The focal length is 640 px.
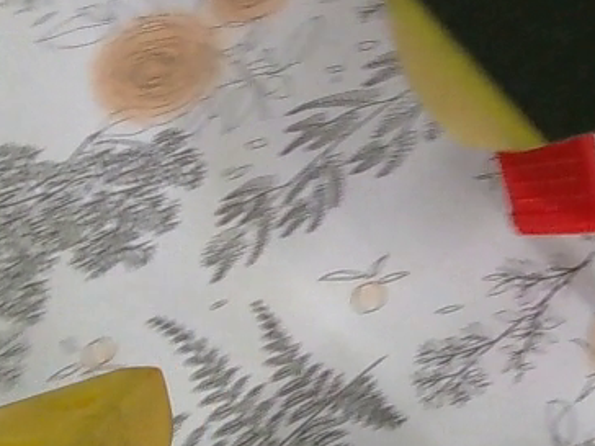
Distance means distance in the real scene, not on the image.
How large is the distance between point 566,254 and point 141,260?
11.8 cm

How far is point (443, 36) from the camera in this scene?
0.294ft

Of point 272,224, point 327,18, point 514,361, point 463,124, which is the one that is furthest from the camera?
point 327,18

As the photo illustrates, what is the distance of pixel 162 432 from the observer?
0.100 meters

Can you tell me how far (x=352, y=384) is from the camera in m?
0.165

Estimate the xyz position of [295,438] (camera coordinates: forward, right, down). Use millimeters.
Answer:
(163, 0, 53)

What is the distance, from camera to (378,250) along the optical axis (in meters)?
0.176

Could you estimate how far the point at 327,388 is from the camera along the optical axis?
16.6cm

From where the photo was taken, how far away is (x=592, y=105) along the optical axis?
7.8 cm

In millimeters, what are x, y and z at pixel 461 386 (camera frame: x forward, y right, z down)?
(160, 41, 41)

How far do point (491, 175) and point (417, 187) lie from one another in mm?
21

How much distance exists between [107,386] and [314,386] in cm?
8.5

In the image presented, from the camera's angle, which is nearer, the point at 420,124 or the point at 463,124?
the point at 463,124

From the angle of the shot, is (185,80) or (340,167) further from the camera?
(185,80)

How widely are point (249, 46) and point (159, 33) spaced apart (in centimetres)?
3.2

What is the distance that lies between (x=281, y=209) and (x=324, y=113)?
3.3 cm

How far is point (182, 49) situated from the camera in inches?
8.35

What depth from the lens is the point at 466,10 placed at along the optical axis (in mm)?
85

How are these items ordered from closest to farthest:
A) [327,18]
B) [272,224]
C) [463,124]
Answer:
[463,124] → [272,224] → [327,18]

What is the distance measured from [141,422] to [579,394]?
0.110m

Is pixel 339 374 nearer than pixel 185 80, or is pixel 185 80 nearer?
pixel 339 374

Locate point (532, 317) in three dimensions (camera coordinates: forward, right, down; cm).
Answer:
(16.2, 6.1, 2.5)

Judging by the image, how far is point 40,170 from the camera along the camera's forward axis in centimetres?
20.4
